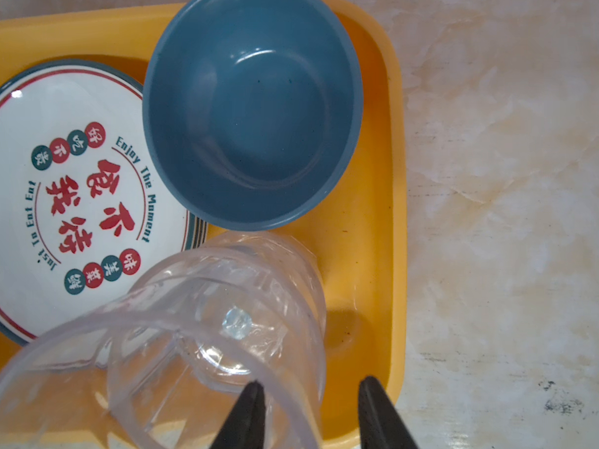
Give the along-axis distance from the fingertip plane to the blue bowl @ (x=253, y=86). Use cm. 14.7 cm
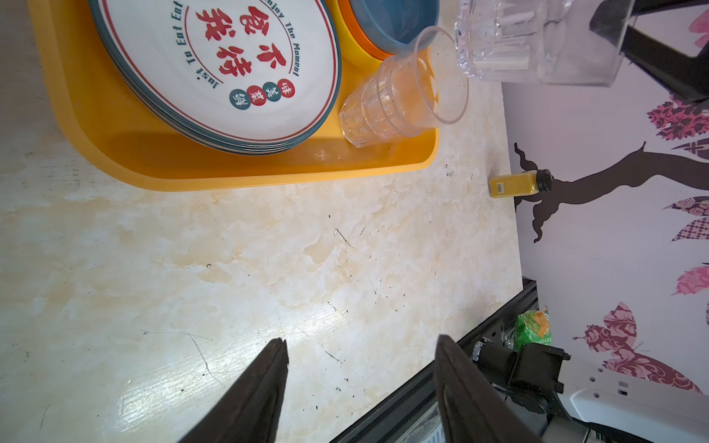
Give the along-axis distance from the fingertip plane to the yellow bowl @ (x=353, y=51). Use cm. 27.3 cm
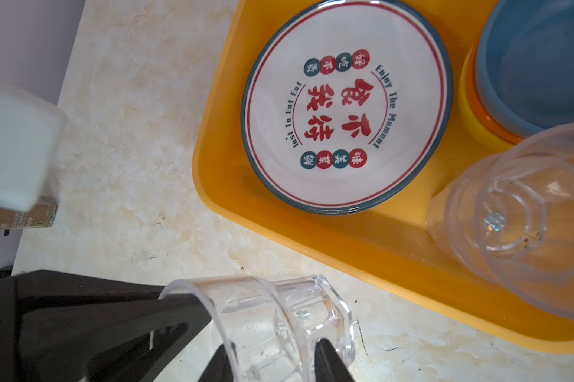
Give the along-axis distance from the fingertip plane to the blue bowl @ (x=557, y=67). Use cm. 13.3 cm
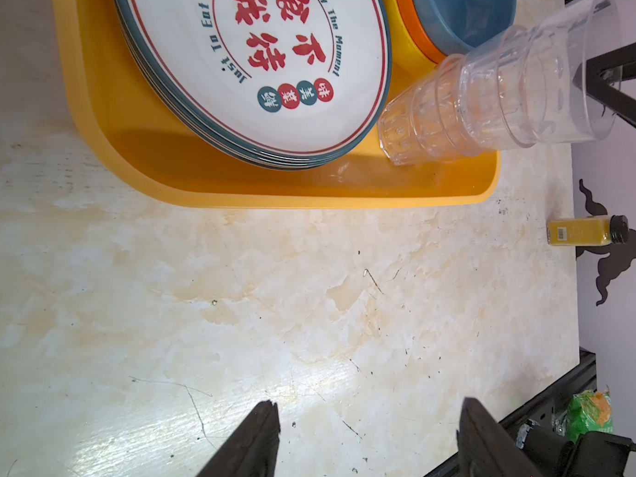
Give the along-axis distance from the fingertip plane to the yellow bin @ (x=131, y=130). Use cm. 15.6 cm
